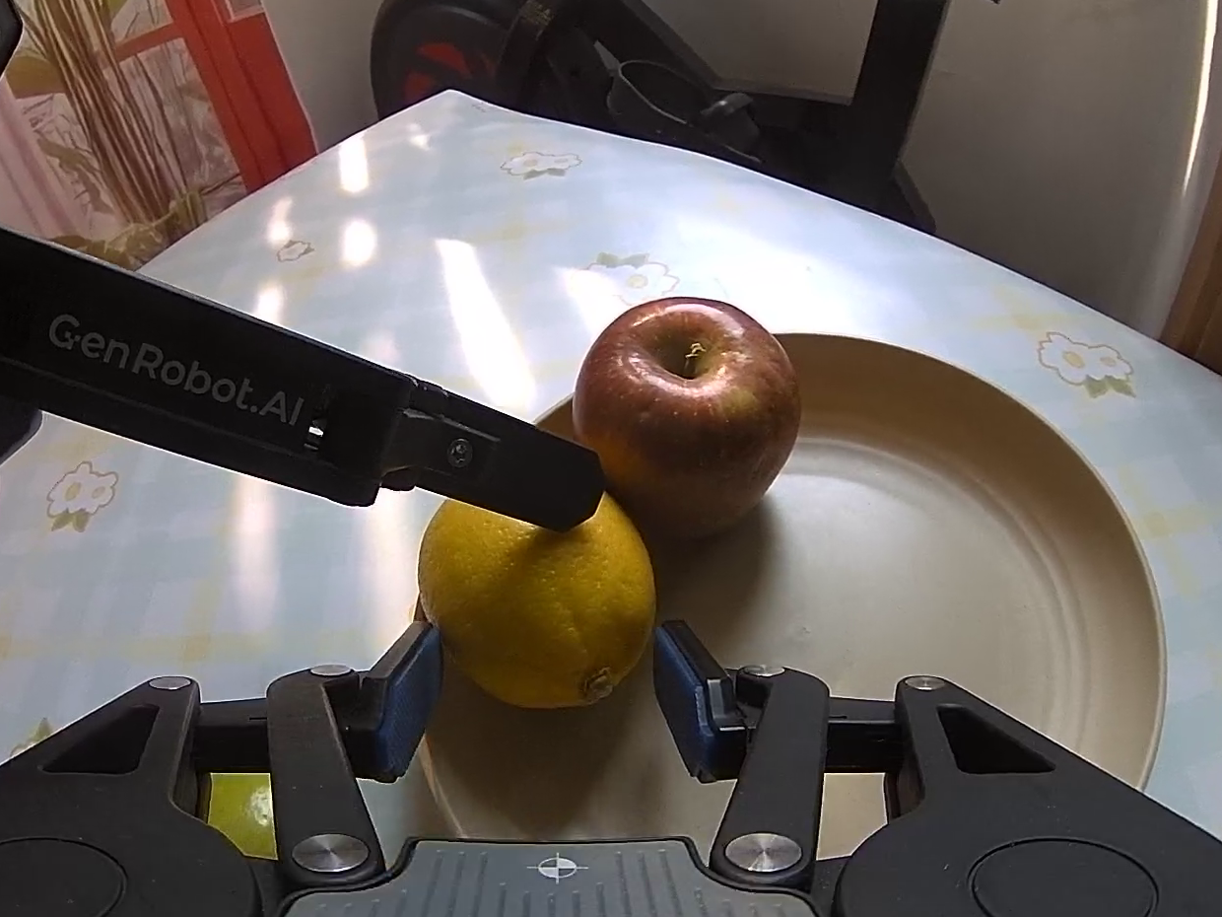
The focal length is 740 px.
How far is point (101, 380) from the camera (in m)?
0.078
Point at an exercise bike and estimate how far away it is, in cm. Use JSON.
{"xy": [509, 13], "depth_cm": 76.9}
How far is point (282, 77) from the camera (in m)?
0.727
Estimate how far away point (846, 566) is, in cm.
19.6
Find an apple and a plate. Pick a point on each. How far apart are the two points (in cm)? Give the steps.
Apple: at (689, 395), depth ~ 17.7 cm
Plate: at (929, 529), depth ~ 19.6 cm
Difference in the image plane ~ 8.5 cm
Depth difference = 19.6 - 17.7 = 1.9 cm
Total distance = sqrt(difference in the image plane**2 + depth difference**2) = sqrt(8.5**2 + 1.9**2) = 8.7 cm
